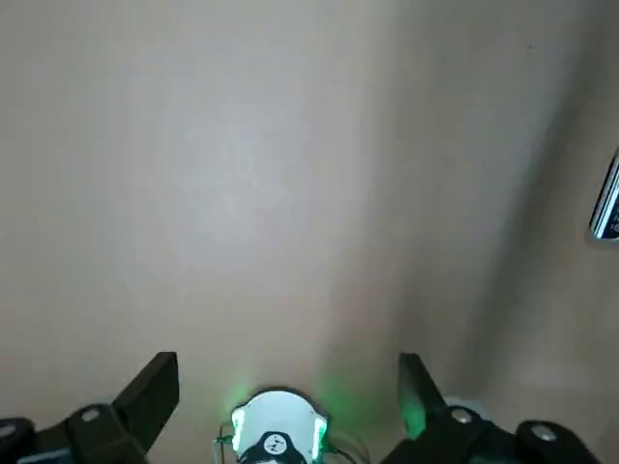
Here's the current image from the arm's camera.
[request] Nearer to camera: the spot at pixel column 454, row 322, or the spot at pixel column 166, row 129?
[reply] The spot at pixel column 166, row 129
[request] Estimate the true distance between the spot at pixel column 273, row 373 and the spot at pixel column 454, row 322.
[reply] About 350 millimetres
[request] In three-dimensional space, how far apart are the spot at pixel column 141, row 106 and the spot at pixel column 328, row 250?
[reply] About 359 millimetres
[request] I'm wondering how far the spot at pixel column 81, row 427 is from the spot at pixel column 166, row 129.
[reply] About 536 millimetres
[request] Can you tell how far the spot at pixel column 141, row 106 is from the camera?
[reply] About 548 millimetres
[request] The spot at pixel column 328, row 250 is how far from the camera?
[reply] About 623 millimetres
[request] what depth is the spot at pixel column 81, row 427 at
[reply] About 92 millimetres
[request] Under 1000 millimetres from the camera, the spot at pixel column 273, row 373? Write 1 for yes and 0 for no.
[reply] 1
